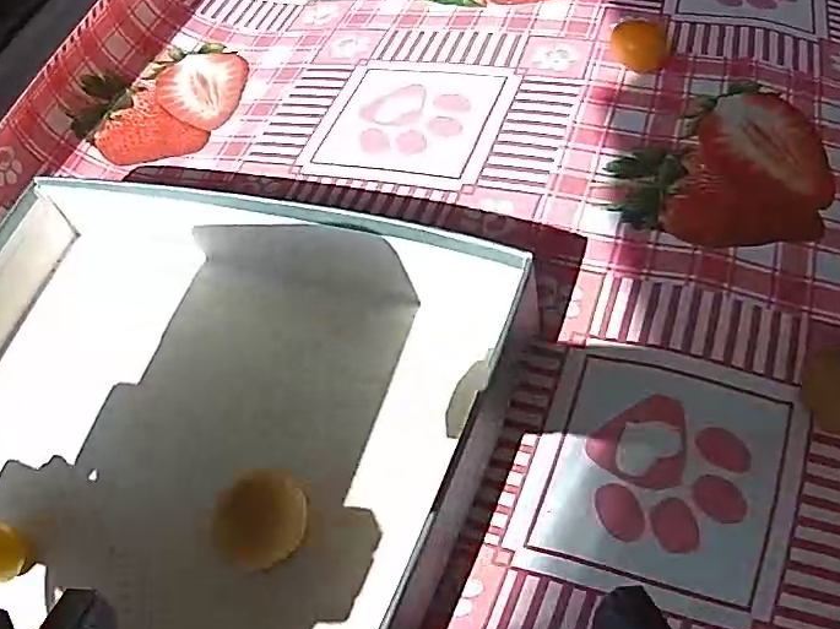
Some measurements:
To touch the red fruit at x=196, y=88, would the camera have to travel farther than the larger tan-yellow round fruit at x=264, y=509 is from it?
Yes
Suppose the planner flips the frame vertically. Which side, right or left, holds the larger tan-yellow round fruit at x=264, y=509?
Left
